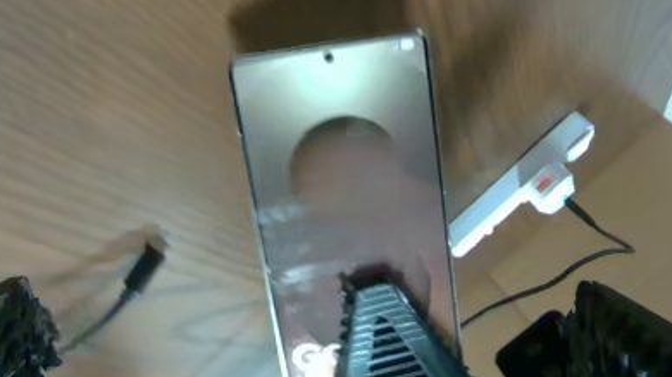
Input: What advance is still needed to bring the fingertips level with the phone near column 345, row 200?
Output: 11.2 cm
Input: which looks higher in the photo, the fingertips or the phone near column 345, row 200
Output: the phone near column 345, row 200
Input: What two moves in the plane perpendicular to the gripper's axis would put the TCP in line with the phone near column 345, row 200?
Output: 0.9 cm right, 5.5 cm down
